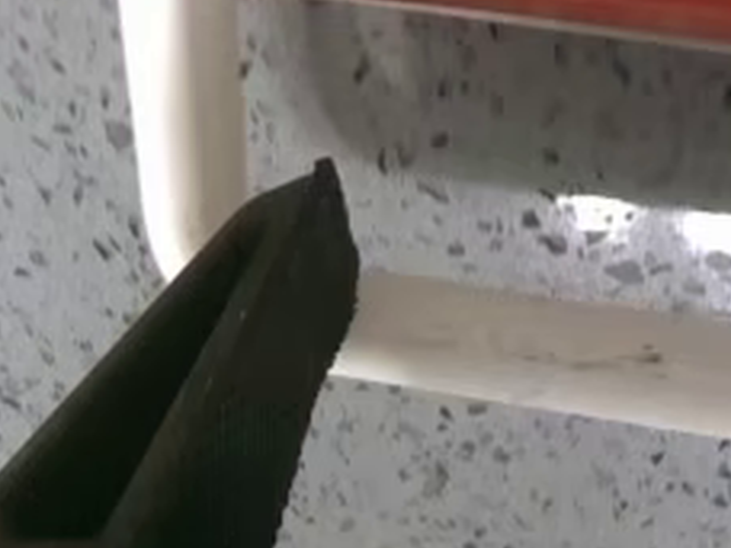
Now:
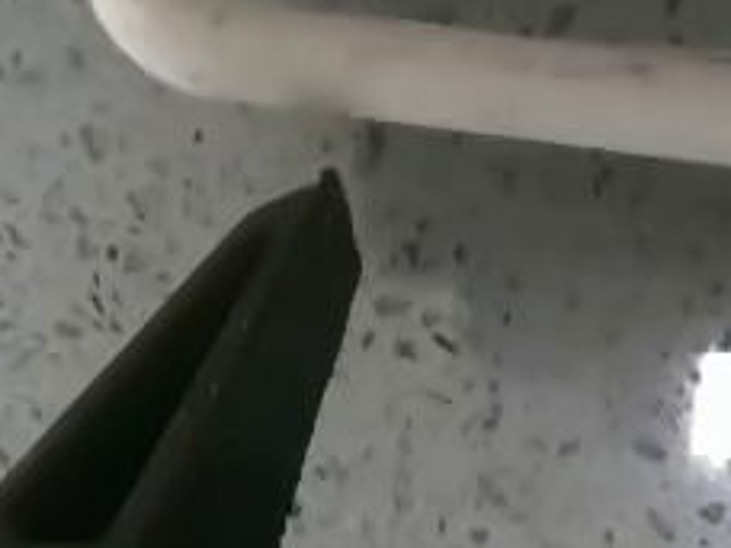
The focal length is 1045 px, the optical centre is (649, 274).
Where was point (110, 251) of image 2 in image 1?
hidden
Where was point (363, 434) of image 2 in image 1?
out of view
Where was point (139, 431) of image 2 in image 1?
on the gripper
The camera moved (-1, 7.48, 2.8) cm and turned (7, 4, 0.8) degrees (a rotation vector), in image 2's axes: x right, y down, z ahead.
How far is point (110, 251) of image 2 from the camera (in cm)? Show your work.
Match in image 1: hidden, so can't triangulate
Estimated depth ≈ 14.9 cm
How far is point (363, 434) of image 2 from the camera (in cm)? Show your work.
Match in image 1: out of view, so can't triangulate
Estimated depth ≈ 15.6 cm
